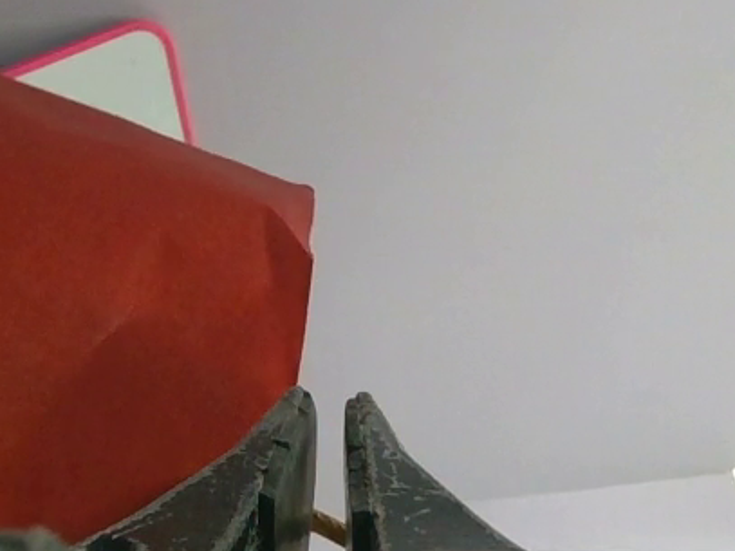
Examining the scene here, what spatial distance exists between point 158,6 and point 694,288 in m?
0.512

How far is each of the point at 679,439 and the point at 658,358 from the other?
0.189m

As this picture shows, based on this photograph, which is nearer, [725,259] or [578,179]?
[578,179]

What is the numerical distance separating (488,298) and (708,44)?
0.285 meters

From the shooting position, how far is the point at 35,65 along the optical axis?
452 mm

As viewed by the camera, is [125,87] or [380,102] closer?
[125,87]

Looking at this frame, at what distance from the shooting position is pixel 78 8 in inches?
18.71

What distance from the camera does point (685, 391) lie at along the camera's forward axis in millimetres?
841

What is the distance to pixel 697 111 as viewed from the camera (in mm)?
558

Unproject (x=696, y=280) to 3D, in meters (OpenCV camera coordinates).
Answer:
(0.295, 0.006, 0.702)

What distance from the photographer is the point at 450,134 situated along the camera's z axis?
1.872 feet

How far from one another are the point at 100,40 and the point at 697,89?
1.297 ft

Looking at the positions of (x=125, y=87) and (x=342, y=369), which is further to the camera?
(x=342, y=369)

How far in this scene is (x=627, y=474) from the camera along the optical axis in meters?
0.988

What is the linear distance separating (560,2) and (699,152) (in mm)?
176

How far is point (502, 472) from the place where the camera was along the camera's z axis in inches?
38.37

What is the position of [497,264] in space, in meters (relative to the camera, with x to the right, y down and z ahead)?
(0.112, -0.009, 0.678)

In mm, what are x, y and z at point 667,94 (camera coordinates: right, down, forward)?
(208, -125, 546)

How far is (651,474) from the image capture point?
99.7 centimetres

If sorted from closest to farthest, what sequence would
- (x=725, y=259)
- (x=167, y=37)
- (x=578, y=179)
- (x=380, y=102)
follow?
(x=167, y=37)
(x=380, y=102)
(x=578, y=179)
(x=725, y=259)

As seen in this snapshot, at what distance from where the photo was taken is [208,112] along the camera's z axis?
1.795 ft

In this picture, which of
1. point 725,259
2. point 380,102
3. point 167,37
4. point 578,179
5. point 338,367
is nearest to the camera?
point 167,37

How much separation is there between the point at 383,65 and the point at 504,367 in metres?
0.380
